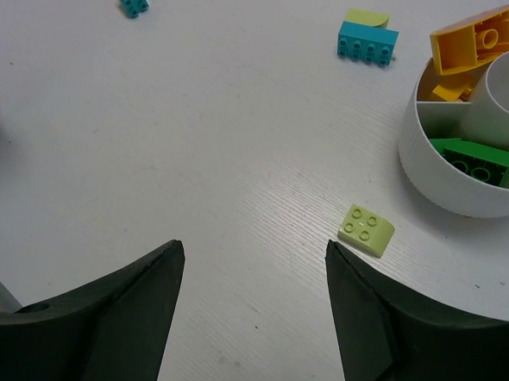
The round white divided bowl at (453, 190), left or right of the fingertips, and how much?
Options: left 156 mm | right 156 mm
right 156 mm
how far do I still have to push forward to be even with the green brick at (365, 230)
Options: 174 mm | 107 mm | 41 mm | 66 mm
107 mm
What's the remaining forward stroke to the round white divided bowl at (453, 190)?
Options: 106 mm | 48 mm | 22 mm | 10 mm
106 mm
Could you work out how far sideways the hand needs to shift to line up with the green brick at (365, 230)?
Options: right 97 mm | left 97 mm
right 97 mm
